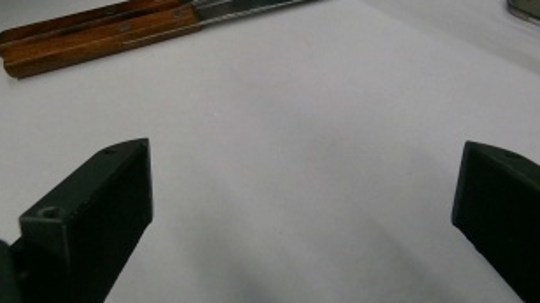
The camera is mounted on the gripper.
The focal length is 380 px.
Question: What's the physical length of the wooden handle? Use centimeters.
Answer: 9.7

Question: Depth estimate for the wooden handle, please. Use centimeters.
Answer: 18.9

